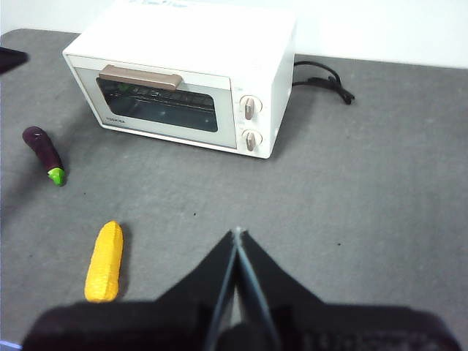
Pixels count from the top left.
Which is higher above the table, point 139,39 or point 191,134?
Point 139,39.
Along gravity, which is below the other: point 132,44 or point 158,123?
Point 158,123.
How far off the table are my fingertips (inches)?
14.9 inches.
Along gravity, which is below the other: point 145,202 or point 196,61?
Point 145,202.
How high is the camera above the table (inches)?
19.7 inches.
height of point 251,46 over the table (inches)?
8.0 inches.
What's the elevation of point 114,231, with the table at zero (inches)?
1.3 inches.
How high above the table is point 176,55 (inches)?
8.0 inches.
